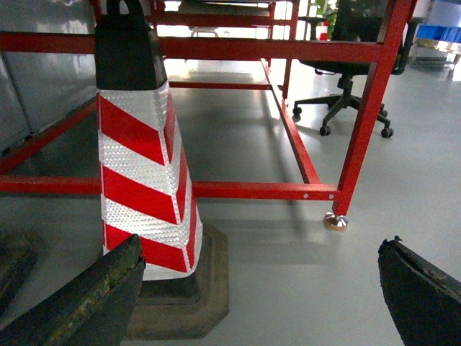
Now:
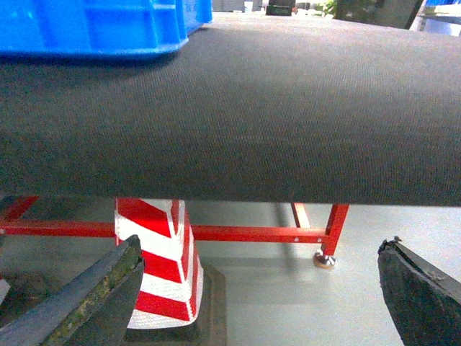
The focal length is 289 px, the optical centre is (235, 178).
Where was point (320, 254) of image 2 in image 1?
[331, 215]
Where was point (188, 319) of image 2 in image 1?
[185, 270]
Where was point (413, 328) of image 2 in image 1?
on the gripper
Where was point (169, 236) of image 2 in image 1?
[163, 164]
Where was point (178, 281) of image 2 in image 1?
[173, 222]
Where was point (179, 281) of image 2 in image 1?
[174, 222]
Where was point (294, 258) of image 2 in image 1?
[303, 218]
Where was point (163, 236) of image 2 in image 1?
[156, 164]
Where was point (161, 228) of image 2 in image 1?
[153, 153]
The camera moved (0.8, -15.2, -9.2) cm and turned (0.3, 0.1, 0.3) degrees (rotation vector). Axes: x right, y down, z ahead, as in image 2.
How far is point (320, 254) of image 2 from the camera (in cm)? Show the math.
In image 1: (331, 215)
Lens distortion: small
Corrected for the turn = (331, 215) rotated by (-0.3, -0.1, -0.3) degrees = (331, 216)
Parallax in y = 216 − 254 = -38 px
Pixels from centre = 216 − 178 = 38 px
Depth = (focal length × move down − pixels from centre × move ahead) / parallax = (289 × (-15.2) − 38 × (-9.2)) / (-38) = (-4392.8 − (-349.6)) / (-38) = -4043.2 / (-38) = 106.4 cm
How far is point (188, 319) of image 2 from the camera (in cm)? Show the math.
In image 1: (185, 270)
Lens distortion: small
Corrected for the turn = (185, 270) rotated by (-0.3, -0.1, -0.3) degrees = (185, 272)
Parallax in y = 272 − 319 = -47 px
Pixels from centre = 272 − 178 = 94 px
Depth = (focal length × move down − pixels from centre × move ahead) / parallax = (289 × (-15.2) − 94 × (-9.2)) / (-47) = (-4392.8 − (-864.8)) / (-47) = -3528 / (-47) = 75.1 cm
